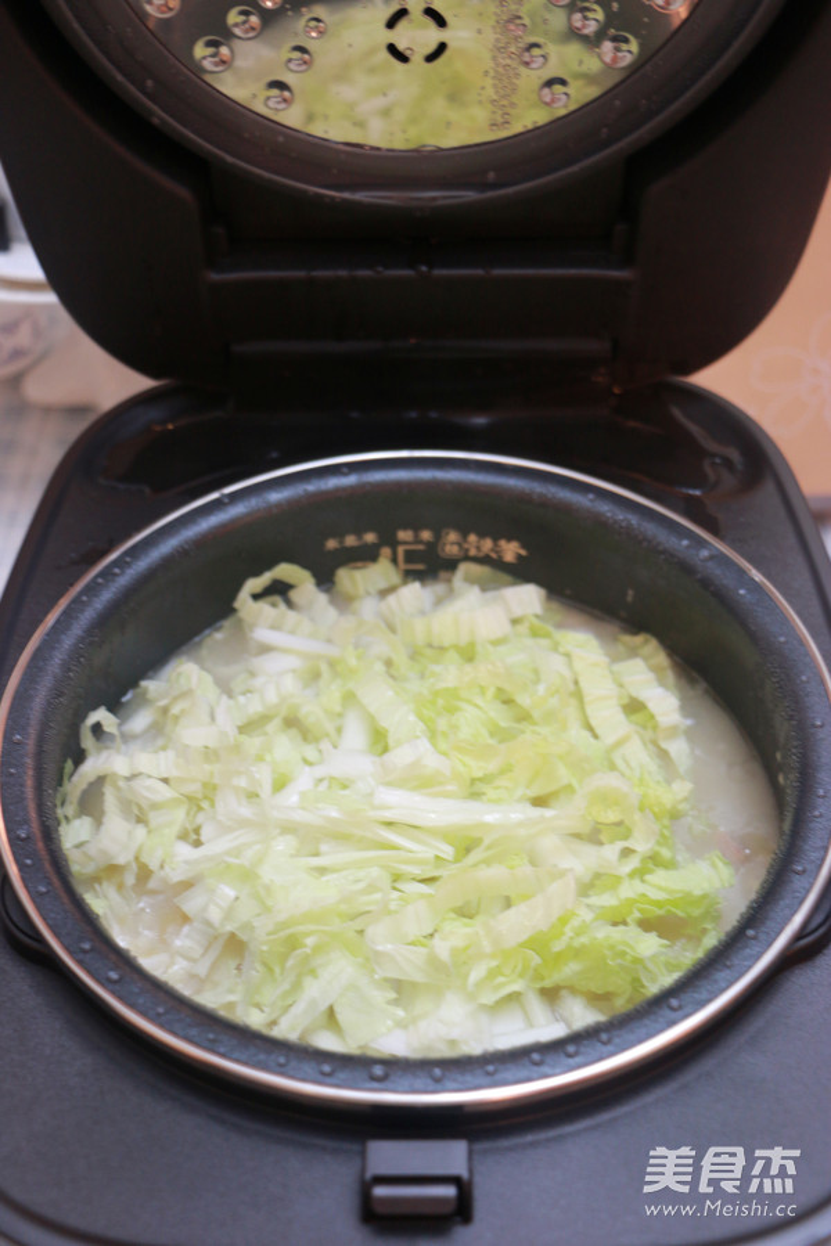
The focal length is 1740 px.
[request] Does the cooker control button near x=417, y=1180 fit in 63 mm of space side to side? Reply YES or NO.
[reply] YES
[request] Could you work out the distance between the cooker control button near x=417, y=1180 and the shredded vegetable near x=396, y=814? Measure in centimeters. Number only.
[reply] 13
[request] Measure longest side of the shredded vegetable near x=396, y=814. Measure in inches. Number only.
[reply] 8
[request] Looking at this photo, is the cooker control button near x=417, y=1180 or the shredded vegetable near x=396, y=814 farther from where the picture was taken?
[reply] shredded vegetable
